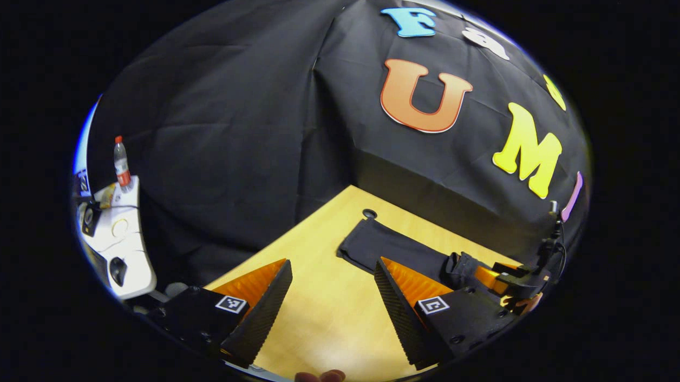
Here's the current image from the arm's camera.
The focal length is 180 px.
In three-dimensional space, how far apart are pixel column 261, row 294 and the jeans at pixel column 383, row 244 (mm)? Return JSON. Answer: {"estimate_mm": 424}
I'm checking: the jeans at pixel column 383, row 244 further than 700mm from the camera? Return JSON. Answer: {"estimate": false}
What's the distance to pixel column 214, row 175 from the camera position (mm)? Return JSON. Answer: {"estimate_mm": 479}
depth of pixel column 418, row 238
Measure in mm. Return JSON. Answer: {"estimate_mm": 535}
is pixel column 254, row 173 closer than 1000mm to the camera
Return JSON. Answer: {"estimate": true}
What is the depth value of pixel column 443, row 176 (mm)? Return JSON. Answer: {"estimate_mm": 517}
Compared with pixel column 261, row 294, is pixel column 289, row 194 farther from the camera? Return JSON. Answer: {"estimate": true}
